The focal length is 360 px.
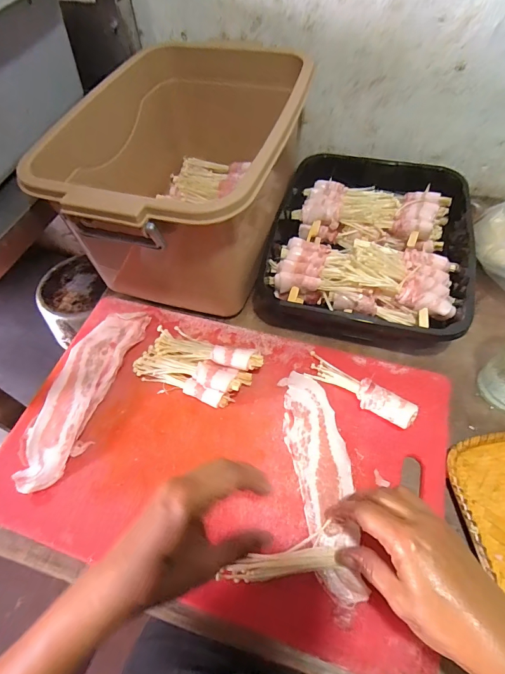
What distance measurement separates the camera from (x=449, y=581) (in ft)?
0.739

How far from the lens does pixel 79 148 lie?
41.2 centimetres

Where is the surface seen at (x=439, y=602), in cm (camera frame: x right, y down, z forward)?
(11.5, 16.4, 22.2)

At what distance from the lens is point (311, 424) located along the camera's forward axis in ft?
1.227

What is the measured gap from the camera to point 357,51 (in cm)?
45.3

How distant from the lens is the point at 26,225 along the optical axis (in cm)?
39.7

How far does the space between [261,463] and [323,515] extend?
7.4 cm

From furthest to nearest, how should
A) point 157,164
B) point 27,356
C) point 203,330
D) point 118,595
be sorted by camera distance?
point 27,356 → point 157,164 → point 203,330 → point 118,595

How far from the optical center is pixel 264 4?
44.3cm

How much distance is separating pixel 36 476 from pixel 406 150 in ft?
2.078

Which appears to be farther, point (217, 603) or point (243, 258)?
point (243, 258)

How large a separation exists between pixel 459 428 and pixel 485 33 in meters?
0.439

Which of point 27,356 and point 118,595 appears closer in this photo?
point 118,595

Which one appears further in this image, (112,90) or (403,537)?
(112,90)

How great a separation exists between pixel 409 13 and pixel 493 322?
0.373 metres

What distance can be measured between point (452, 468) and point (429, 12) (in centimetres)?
49.3

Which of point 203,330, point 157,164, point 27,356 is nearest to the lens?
point 203,330

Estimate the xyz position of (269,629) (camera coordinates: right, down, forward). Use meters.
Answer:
(0.014, 0.236, 0.290)

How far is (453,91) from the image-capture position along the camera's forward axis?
0.456m

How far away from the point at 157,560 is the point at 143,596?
0.070ft

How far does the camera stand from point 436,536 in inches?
9.43

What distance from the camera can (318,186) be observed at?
527mm

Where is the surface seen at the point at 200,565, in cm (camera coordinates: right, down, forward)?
(-3.5, 15.7, 24.7)
